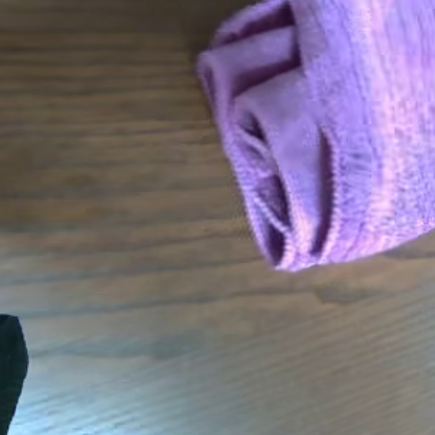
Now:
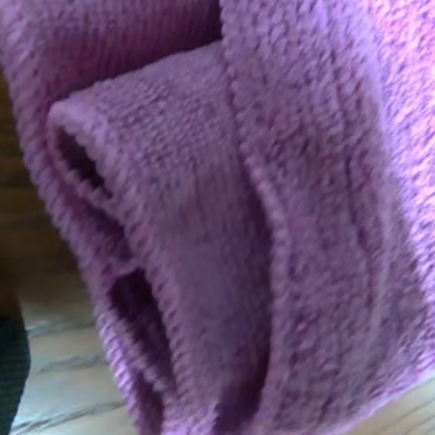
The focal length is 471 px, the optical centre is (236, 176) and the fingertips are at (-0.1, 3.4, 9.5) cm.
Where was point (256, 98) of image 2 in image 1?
[319, 90]
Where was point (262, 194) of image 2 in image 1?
[325, 133]
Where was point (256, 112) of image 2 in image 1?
[320, 96]
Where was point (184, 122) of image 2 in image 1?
[290, 102]
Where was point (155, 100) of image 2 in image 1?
[276, 93]
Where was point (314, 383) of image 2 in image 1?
[354, 214]
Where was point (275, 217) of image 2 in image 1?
[331, 142]
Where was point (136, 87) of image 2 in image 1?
[266, 88]
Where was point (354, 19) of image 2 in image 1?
[363, 50]
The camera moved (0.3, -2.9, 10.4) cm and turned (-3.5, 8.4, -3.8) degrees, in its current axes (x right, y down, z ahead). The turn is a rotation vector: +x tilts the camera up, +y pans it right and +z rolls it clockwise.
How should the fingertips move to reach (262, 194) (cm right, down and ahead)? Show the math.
In image 1: (325, 133)
Lens distortion: small
Corrected for the turn = (325, 133) rotated by (3.5, -8.4, 3.8) degrees = (259, 108)
Disparity in y = 108 - 194 = -86 px
Pixels from centre = 108 - 176 = -68 px
Depth = (focal length × move down - pixels from centre × move ahead) / disparity = (471 × (-2.9) - (-68) × 10.4) / (-86) = (-1365.9 - (-707.2)) / (-86) = -658.7 / (-86) = 7.7 cm
Right of the camera = (x - centre x) × depth / focal length = (262 - 236) × 7.7 / 471 = 0.4 cm
Down from the camera = (y - centre y) × depth / focal length = (194 - 176) × 7.7 / 471 = 0.3 cm
Offset = (right, down, depth) - fingertips = (0.4, 0.3, 7.7) - (-0.1, 3.4, 9.5) = (0.5, -3.1, -1.8) cm
Is that point where the fingertips would close? no
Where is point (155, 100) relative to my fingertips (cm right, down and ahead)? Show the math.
In image 1: (276, 93)
Lens distortion: small
Corrected for the turn = (276, 93) rotated by (3.5, -8.4, 3.8) degrees = (213, 64)
Disparity in x = 213 - 155 = 58 px
Pixels from centre = 213 - 236 = -23 px
Depth = (focal length × move right - pixels from centre × move ahead) / disparity = (471 × 0.3 - (-23) × 10.4) / 58 = (141.3 - (-239.2)) / 58 = 380.5 / 58 = 6.6 cm
Right of the camera = (x - centre x) × depth / focal length = (155 - 236) × 6.6 / 471 = -1.1 cm
Down from the camera = (y - centre y) × depth / focal length = (100 - 176) × 6.6 / 471 = -1.1 cm
Offset = (right, down, depth) - fingertips = (-1.1, -1.1, 6.6) - (-0.1, 3.4, 9.5) = (-1.0, -4.5, -2.9) cm
Is that point where the fingertips would close? no
